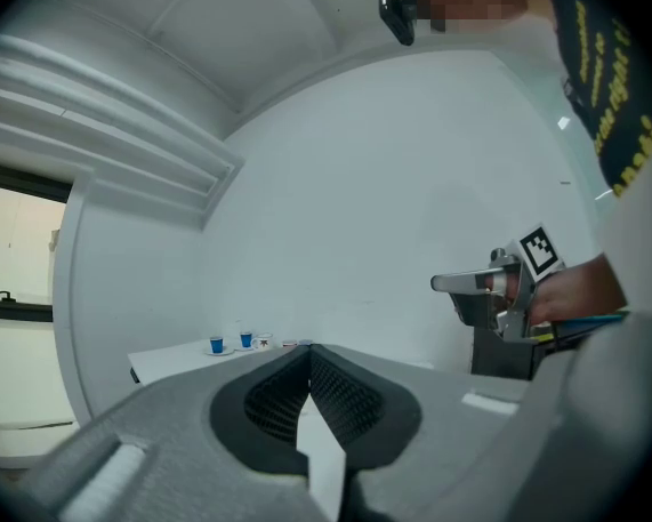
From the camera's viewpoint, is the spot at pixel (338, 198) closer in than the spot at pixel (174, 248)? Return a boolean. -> True
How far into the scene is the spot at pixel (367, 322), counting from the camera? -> Approx. 26.9 inches
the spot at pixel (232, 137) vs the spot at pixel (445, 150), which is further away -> The spot at pixel (232, 137)
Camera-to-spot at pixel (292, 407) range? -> Approx. 3.0 inches
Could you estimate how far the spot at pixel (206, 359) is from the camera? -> Approx. 24.4 inches
